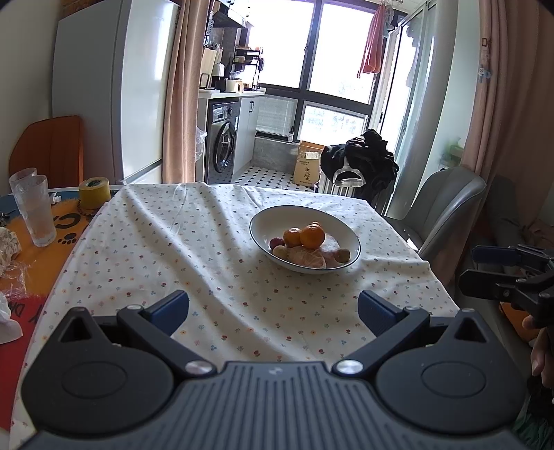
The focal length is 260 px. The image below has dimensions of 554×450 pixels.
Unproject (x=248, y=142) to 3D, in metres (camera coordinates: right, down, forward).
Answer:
(-0.273, -0.958, 2.670)

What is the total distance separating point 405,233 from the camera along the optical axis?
126.5 cm

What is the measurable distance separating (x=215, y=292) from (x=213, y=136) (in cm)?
164.2

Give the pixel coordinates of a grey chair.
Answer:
(443, 208)

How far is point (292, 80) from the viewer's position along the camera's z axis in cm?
258.7

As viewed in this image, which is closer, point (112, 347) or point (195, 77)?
point (112, 347)

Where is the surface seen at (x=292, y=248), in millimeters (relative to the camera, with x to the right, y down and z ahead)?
(33, 30, 448)

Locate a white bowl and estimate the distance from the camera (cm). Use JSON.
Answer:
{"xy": [267, 222], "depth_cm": 50.0}

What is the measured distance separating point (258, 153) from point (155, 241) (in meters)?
2.714

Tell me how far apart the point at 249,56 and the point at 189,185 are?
254.3 cm

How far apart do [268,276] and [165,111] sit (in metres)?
1.123

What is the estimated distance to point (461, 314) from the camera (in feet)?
0.240

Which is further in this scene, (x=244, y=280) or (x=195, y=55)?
(x=195, y=55)

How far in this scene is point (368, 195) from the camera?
134.8cm

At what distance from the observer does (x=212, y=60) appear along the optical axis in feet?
4.956

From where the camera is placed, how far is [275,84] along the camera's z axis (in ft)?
8.690

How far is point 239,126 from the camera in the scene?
227.1 centimetres

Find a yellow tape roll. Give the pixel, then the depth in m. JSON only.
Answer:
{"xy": [94, 192], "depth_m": 0.475}

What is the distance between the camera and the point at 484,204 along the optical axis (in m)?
1.135

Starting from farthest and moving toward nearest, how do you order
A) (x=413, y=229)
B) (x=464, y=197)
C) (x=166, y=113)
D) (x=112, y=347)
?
(x=413, y=229) → (x=166, y=113) → (x=464, y=197) → (x=112, y=347)
